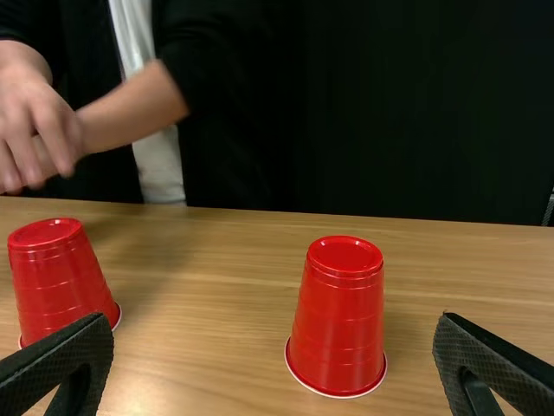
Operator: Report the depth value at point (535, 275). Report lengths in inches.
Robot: ~17.6 inches
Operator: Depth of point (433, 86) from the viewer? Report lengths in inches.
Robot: ~25.5 inches
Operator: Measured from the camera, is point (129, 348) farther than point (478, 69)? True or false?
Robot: false
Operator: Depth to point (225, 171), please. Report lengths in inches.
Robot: ~25.6 inches
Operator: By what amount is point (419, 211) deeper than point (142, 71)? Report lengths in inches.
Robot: ~10.6 inches
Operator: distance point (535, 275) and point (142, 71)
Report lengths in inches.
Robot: ~24.1 inches
